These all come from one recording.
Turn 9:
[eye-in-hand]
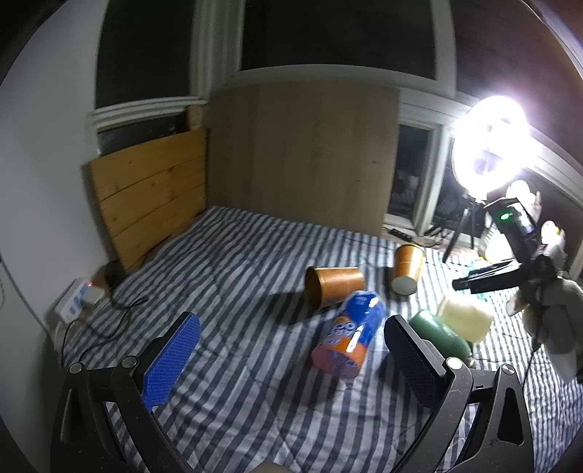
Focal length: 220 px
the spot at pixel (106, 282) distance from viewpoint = 0.395 m
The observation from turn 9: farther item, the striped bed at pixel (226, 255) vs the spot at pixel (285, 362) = The striped bed at pixel (226, 255)
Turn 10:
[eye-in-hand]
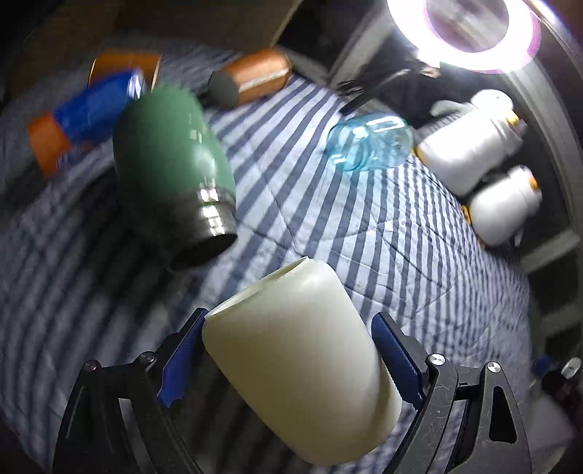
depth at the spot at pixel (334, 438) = 0.069 m
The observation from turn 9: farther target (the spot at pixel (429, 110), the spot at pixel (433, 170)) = The spot at pixel (433, 170)
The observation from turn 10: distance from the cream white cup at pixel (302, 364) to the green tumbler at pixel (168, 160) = 0.113 m
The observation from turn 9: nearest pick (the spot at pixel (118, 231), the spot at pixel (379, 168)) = The spot at pixel (118, 231)
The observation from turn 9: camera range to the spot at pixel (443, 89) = 0.393 m
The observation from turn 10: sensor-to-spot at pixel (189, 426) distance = 0.100 m
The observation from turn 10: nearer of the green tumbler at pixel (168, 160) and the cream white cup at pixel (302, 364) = The cream white cup
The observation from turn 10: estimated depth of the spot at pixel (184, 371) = 0.077 m
